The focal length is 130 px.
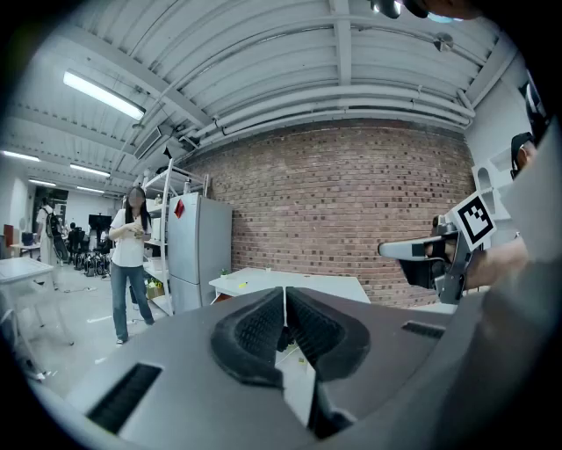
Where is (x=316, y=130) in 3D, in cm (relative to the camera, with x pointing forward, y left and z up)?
(136.5, -42.3, 111.4)

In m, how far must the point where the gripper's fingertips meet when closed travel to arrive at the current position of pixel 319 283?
1.078

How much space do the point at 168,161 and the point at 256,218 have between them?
2026 mm

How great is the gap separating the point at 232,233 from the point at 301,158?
1.237 metres

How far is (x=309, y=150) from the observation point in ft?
4.512

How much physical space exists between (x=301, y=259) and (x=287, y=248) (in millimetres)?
190

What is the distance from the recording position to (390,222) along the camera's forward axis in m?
1.076

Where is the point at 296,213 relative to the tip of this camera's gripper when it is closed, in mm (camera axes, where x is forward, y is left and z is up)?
(1273, -152, 163)

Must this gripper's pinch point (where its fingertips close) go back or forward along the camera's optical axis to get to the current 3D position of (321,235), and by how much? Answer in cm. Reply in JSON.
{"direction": "forward", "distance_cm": 117.6}

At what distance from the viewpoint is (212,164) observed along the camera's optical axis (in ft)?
6.064

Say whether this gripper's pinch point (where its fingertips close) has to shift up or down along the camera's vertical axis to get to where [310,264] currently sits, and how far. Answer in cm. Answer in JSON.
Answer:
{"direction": "down", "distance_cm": 36.3}

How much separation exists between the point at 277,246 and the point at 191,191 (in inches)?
67.85

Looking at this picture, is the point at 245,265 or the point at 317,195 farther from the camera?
the point at 245,265

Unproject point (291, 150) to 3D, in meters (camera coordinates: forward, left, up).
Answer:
(1.445, -0.117, 0.861)

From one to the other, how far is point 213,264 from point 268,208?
2.767ft

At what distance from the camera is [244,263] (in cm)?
154.3

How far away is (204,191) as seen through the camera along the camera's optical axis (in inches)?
67.70

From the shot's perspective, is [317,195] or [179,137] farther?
[179,137]

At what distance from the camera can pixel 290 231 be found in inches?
54.77

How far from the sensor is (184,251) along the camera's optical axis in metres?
1.072

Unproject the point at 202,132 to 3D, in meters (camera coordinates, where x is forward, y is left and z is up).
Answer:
(1.418, 1.061, 1.231)

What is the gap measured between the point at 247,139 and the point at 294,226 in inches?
55.77

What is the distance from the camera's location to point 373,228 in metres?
1.128

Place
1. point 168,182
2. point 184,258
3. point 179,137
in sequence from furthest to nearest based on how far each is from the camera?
point 179,137 > point 168,182 > point 184,258

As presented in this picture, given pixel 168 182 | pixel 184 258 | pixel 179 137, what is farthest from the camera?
pixel 179 137

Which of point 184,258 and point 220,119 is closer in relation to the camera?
point 184,258

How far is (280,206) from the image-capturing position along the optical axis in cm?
144.5
